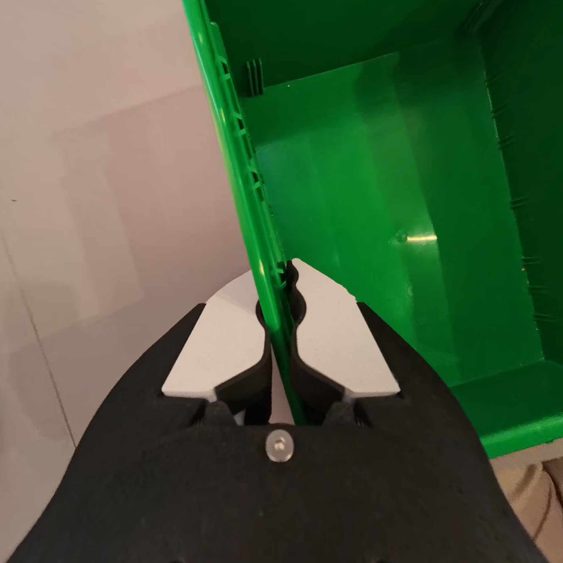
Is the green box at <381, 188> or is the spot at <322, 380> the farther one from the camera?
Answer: The green box at <381, 188> sits farther back.
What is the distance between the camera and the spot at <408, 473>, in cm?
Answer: Roughly 4.5 centimeters.
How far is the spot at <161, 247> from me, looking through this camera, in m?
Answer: Approximately 0.200 meters.
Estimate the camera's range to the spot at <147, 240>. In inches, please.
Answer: Roughly 7.9 inches.
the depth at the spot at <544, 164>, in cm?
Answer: Around 17.1 centimeters.
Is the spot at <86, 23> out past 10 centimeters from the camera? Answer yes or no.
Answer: Yes
